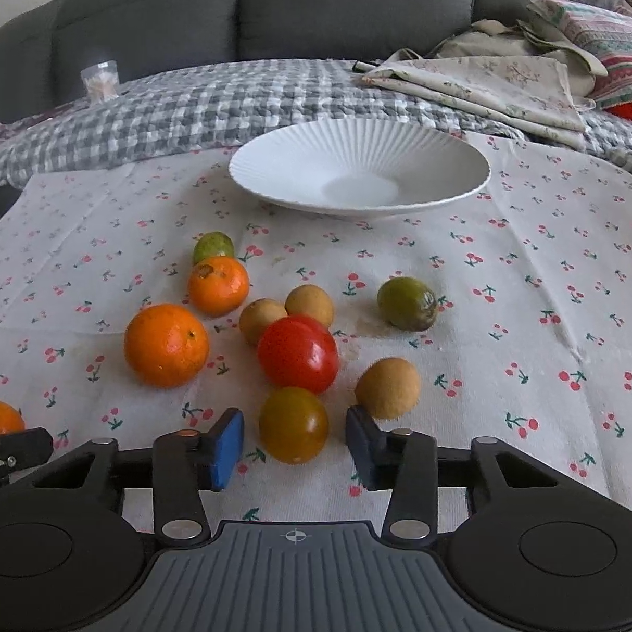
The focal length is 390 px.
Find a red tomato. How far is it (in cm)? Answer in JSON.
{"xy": [298, 361], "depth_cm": 16.5}
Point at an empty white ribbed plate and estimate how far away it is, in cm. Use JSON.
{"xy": [296, 162], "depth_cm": 33.5}
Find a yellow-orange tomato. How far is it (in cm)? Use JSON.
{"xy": [294, 424], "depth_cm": 14.5}
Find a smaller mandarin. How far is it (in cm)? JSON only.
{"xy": [217, 286], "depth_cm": 21.0}
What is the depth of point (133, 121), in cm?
43.6
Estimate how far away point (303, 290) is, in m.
0.203
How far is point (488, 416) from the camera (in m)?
0.157
